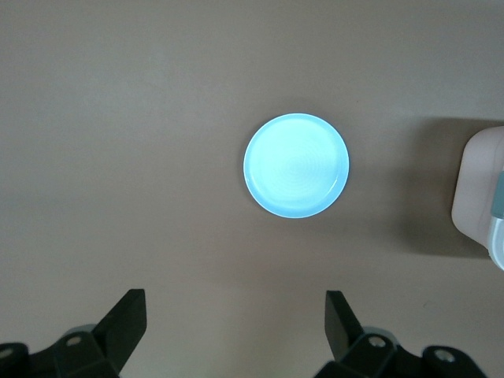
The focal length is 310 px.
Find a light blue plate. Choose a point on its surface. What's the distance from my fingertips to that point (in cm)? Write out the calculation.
Where the fingertips would meet: pixel (235, 307), depth: about 16.4 cm
Light blue plate: pixel (296, 161), depth: about 55.1 cm
Forward = object depth - fingertip depth = 55.1 - 16.4 = 38.7 cm
Right of the fingertips: about 8.6 cm
Down from the fingertips: about -11.7 cm
Total distance = sqrt(forward^2 + right^2 + down^2) = sqrt(38.7^2 + 8.6^2 + (-11.7)^2) = 41.3 cm
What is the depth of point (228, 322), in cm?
61.9
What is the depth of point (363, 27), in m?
0.51
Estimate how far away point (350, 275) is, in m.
0.59
